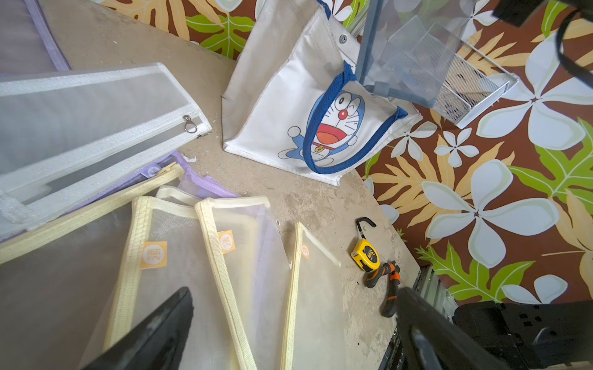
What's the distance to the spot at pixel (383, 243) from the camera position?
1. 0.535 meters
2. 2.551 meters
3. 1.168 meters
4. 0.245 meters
1
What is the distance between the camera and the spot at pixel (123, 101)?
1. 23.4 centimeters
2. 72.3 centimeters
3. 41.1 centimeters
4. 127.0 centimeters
1
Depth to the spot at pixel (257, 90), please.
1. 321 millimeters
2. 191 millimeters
1
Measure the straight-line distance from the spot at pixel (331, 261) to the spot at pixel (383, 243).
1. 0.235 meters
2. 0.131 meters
1
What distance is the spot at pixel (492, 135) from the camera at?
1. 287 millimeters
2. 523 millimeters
2
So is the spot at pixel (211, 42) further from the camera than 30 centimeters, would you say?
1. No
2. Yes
2
